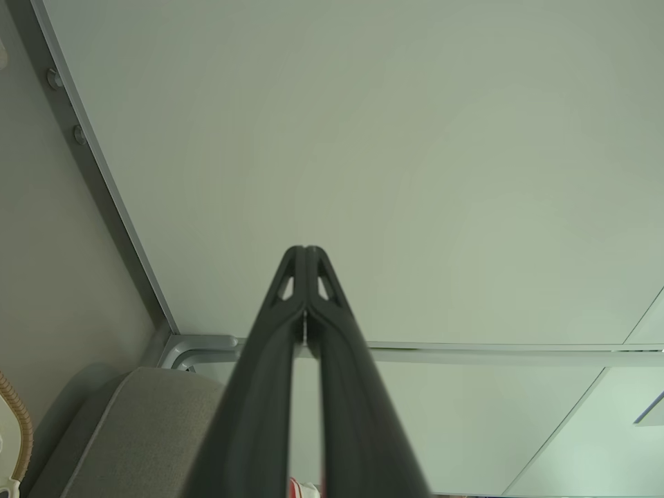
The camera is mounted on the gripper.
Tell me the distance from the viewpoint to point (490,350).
87.2 centimetres.
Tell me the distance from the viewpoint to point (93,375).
64.2 centimetres.
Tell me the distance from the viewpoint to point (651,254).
68.1 centimetres.
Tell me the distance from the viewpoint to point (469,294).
76.3 centimetres.
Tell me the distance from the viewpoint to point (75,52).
46.0 centimetres.
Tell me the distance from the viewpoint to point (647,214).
62.7 centimetres.
